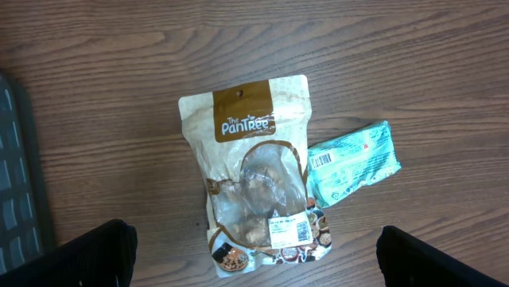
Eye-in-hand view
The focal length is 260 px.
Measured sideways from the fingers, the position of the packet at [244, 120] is 1.2 cm to the left.
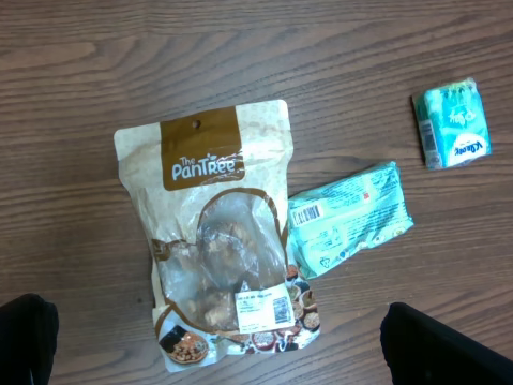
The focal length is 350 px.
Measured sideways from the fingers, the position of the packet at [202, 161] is 1.2 cm to the left.
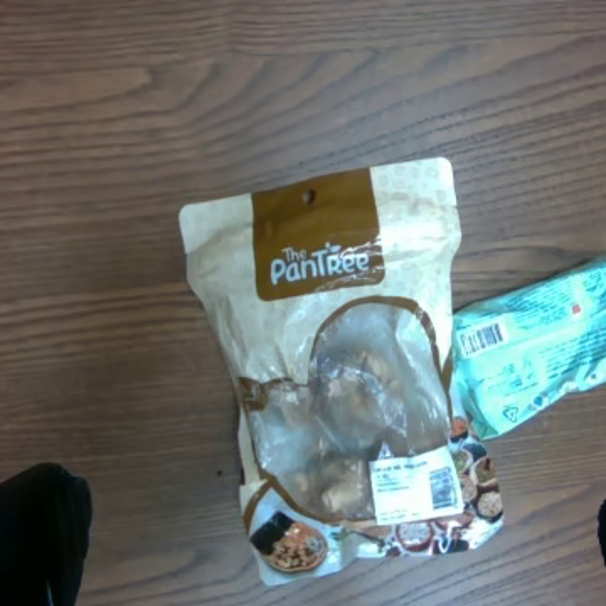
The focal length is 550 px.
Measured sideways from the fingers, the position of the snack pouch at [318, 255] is 1.2 cm to the left.
